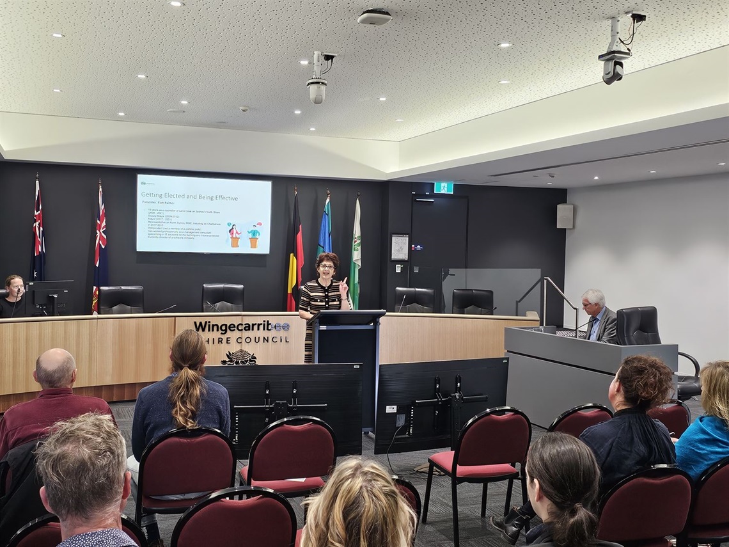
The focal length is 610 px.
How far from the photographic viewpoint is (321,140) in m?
9.76

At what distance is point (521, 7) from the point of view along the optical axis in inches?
170

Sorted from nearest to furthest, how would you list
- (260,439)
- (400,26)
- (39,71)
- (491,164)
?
(260,439) → (400,26) → (39,71) → (491,164)

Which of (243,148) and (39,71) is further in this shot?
(243,148)

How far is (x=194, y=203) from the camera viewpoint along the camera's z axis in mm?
9188

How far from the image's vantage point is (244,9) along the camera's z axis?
4434 millimetres

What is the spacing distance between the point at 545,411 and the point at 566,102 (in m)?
3.36

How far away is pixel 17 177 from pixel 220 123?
9.36 ft

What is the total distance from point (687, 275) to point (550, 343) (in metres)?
4.13

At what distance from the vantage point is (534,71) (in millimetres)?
5980

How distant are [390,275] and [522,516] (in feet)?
22.4

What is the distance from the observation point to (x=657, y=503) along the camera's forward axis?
8.05ft

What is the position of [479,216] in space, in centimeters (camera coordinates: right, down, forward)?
(196, -97, 1049)

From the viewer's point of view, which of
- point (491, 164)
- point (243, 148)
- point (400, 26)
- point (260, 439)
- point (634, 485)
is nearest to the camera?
point (634, 485)

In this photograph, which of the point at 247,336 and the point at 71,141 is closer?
the point at 247,336

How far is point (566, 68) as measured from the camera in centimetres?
589

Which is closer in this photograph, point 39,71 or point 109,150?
point 39,71

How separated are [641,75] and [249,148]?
222 inches

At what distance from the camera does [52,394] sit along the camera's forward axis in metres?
2.84

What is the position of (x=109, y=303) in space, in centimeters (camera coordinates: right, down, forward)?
(-307, 36, 738)

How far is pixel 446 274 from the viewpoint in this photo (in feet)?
27.2

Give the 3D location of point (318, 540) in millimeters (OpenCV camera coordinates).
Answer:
(-95, 557, 1280)

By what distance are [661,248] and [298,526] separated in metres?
7.67
